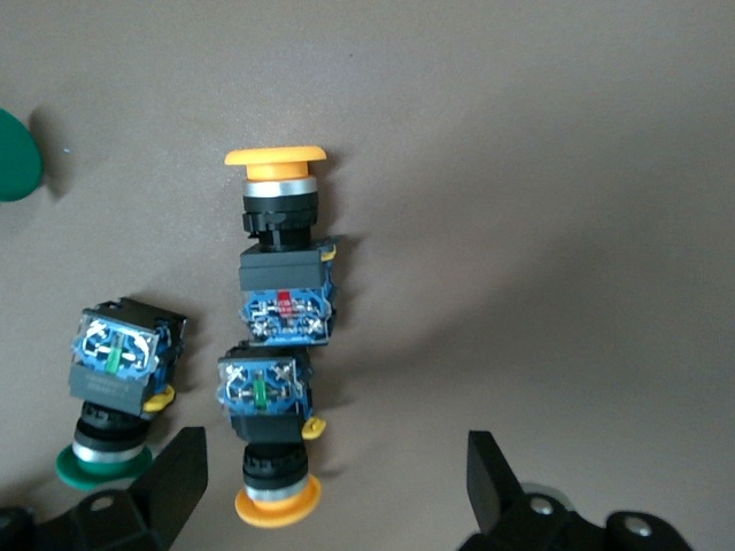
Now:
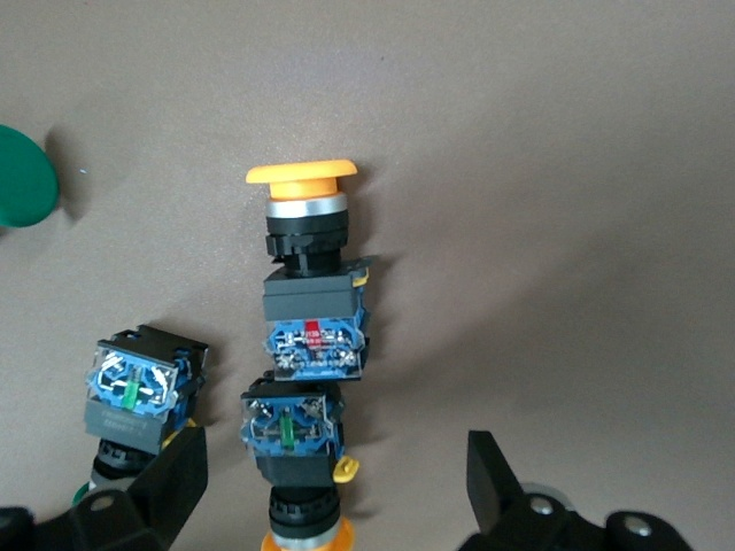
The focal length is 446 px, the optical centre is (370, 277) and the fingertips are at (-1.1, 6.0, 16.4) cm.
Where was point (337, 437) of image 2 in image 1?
[306, 399]
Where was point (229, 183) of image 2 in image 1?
[207, 165]
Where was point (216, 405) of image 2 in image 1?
[193, 373]
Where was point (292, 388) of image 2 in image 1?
[265, 353]
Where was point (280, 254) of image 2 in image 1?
[256, 230]
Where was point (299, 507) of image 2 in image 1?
[270, 462]
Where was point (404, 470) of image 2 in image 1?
[368, 431]
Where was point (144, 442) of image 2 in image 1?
[125, 403]
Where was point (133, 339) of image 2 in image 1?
[116, 309]
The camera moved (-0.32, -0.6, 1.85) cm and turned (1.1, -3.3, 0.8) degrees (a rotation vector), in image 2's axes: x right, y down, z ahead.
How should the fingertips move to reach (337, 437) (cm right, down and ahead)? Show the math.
In image 1: (306, 399)
Lens distortion: small
Corrected for the turn = (306, 399) rotated by (-1.1, 3.3, -0.8) degrees = (334, 408)
Shift in y = 408 - 437 = -29 px
Pixels from centre = 408 - 277 = 131 px
Depth = (focal length * move down - pixels from centre * move ahead) / shift = (446 * (-0.6) - 131 * 1.85) / (-29) = (-267.6 - 242.35) / (-29) = -509.95 / (-29) = 17.6 cm
Right of the camera = (x - centre x) * depth / focal length = (337 - 370) * 17.6 / 446 = -1.3 cm
Down from the camera = (y - centre y) * depth / focal length = (437 - 277) * 17.6 / 446 = 6.3 cm
From the fingertips = (right, down, depth) - fingertips = (-1.3, 6.3, 17.6) - (-1.1, 6.0, 16.4) = (-0.2, 0.3, 1.2) cm
Would the fingertips close on that exact spot? maybe
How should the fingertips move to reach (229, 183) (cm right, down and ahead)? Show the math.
In image 1: (207, 165)
Lens distortion: small
Corrected for the turn = (207, 165) rotated by (-1.1, 3.3, -0.8) degrees = (235, 178)
Shift in x = 235 - 229 = 6 px, too small to triangulate
Estimated depth: about 18.1 cm
Right of the camera = (x - centre x) * depth / focal length = (229 - 370) * 18.1 / 446 = -5.7 cm
Down from the camera = (y - centre y) * depth / focal length = (183 - 277) * 18.1 / 446 = -3.8 cm
From the fingertips = (right, down, depth) - fingertips = (-5.7, -3.8, 18.1) - (-1.1, 6.0, 16.4) = (-4.6, -9.8, 1.7) cm
Would the fingertips close on that exact spot? no
